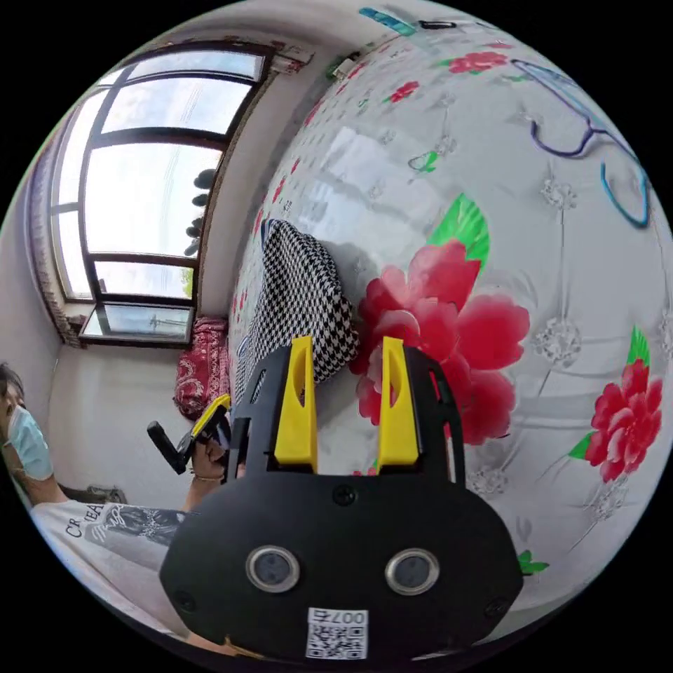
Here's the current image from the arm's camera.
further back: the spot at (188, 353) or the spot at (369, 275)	spot at (188, 353)
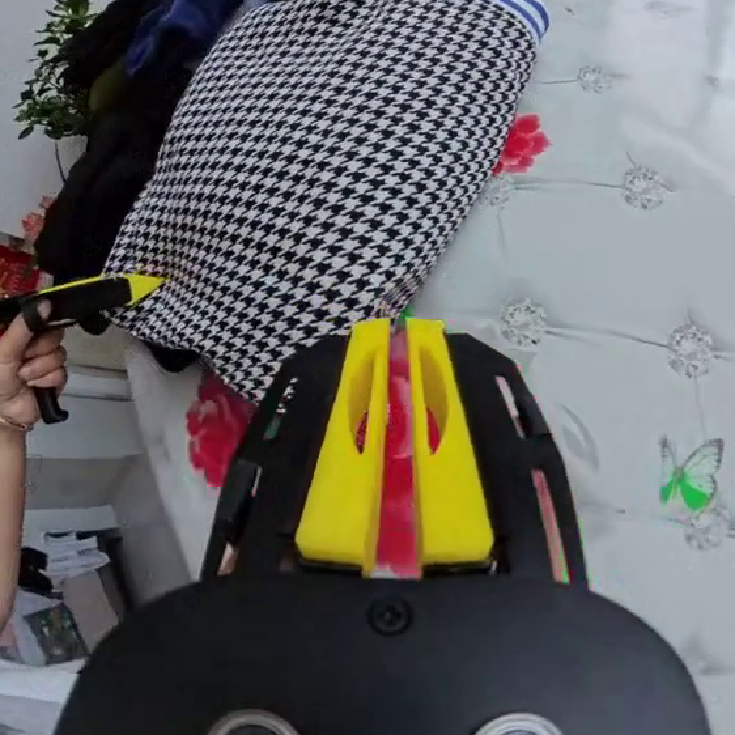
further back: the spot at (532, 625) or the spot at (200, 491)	spot at (200, 491)
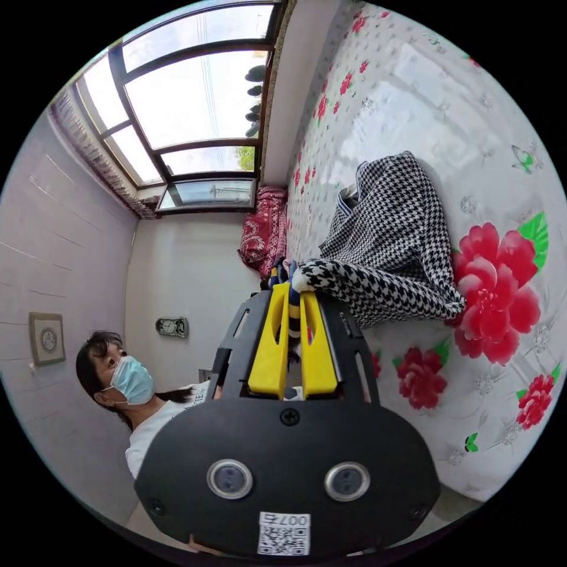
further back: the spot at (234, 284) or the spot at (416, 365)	spot at (234, 284)
